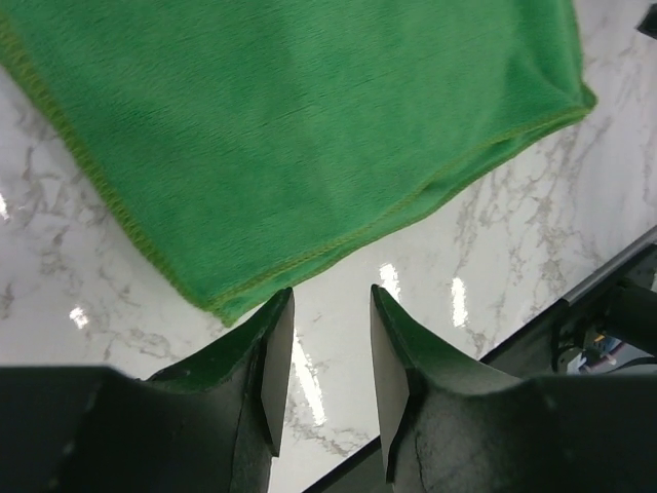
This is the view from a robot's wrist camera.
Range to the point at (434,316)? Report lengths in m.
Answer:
The point at (434,316) sits about 0.296 meters away.
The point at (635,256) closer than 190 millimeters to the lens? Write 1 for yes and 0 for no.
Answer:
0
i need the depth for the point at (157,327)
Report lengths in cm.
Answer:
Approximately 18.5 centimeters.
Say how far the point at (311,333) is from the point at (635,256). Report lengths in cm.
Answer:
It's about 41.7 centimeters.
